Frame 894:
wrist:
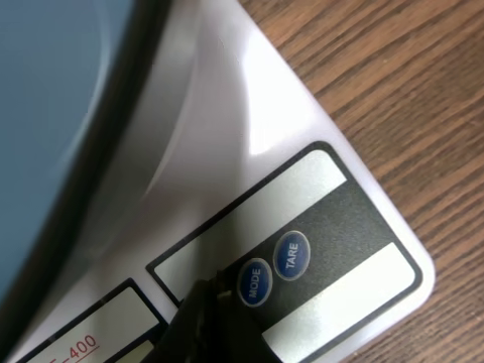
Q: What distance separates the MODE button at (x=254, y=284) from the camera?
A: about 103mm
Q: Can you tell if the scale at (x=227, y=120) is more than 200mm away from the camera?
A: no
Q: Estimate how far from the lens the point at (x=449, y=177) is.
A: about 119mm
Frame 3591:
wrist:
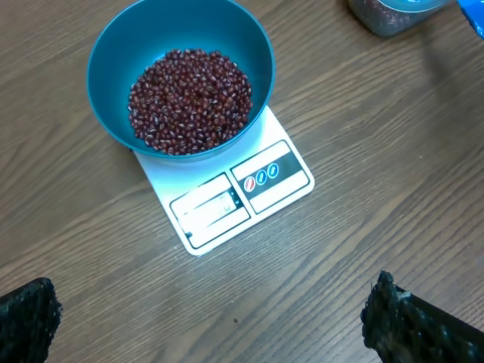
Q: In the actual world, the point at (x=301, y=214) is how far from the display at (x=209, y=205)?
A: about 100mm
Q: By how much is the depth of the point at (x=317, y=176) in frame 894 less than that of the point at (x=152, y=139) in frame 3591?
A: 220mm
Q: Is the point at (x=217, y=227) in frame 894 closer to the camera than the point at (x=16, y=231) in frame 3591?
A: yes
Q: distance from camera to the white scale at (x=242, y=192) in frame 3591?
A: about 343mm
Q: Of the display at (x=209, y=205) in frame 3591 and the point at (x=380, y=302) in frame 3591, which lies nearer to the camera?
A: the point at (x=380, y=302) in frame 3591
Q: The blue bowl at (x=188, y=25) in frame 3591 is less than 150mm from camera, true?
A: no
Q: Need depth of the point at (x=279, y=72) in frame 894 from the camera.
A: about 101mm
